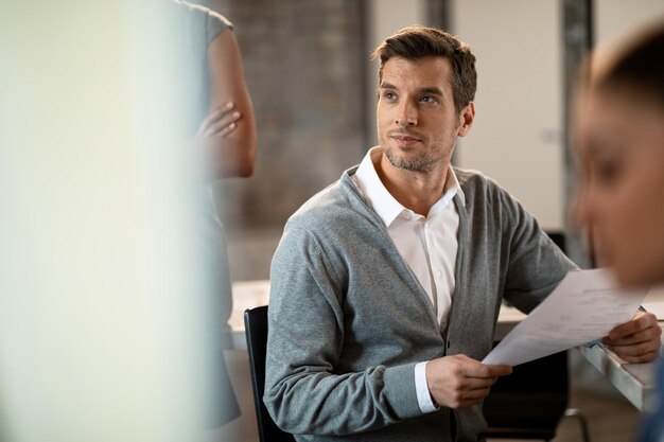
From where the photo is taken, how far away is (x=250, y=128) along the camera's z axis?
1.96 metres

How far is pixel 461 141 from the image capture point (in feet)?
17.5

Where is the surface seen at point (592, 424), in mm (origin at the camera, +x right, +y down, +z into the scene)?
(937, 733, 3393)

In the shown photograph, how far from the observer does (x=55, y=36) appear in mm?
1546

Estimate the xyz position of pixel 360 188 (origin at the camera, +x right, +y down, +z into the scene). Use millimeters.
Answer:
(47, -54, 1562)

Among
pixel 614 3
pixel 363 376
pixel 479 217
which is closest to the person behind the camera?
pixel 363 376

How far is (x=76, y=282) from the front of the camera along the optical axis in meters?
1.57

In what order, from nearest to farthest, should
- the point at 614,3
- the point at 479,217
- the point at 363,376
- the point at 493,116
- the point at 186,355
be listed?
the point at 363,376
the point at 479,217
the point at 186,355
the point at 614,3
the point at 493,116

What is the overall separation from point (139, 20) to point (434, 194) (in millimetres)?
610

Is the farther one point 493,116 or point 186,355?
point 493,116

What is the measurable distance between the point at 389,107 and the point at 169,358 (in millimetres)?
727

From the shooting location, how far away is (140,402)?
1646 millimetres

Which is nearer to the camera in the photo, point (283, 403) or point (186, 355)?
point (283, 403)

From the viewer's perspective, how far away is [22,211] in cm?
157

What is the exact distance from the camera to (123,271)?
1598 mm

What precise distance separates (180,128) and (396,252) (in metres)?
0.64

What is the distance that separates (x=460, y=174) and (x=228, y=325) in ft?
1.86

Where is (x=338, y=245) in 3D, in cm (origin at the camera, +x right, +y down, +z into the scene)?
(1, 4, 145)

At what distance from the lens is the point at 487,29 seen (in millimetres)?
5184

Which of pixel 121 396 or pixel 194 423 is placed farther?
pixel 194 423

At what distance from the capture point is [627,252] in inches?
27.9

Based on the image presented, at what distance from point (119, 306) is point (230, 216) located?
4477 millimetres

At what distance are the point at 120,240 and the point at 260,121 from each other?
179 inches
